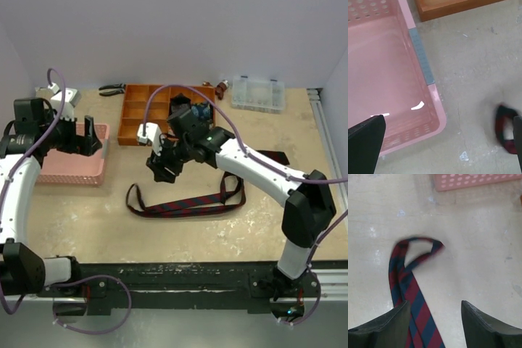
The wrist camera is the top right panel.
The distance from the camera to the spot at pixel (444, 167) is 37.0 centimeters.
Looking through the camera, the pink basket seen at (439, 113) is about 28.9 centimeters away.
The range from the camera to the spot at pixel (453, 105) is 37.6 centimeters.
